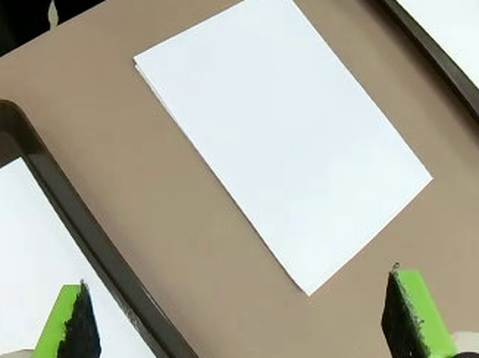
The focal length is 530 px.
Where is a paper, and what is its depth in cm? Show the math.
Location: (293, 137)
Edge pixels: (203, 22), (371, 239)
Size in the image = √((371 - 203)² + (239 - 22)²) = 274 px
Actual size ≈ 30.2 cm
Depth = focal length × actual size / size in the image = 530 × 30.2 / 274 = 58.4 cm
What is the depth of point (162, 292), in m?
0.48
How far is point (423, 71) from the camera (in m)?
0.64
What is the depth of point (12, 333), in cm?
42.7
